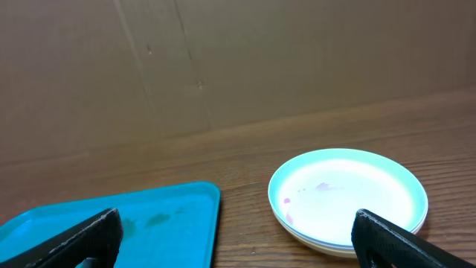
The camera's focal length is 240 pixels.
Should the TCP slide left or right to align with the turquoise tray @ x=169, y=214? left
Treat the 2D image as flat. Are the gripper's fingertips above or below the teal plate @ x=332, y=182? below
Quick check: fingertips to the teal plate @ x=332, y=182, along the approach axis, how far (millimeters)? 220 mm
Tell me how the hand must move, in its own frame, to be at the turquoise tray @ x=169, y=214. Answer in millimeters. 106 mm left / 203 mm down / 218 mm forward
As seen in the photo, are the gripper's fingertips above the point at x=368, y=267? yes
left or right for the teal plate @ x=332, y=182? right
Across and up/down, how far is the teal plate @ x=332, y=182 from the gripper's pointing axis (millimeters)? 140 mm right / 140 mm down
